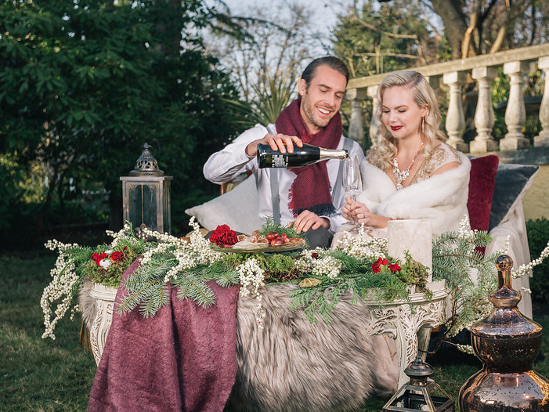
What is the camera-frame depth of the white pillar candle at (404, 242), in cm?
231.8
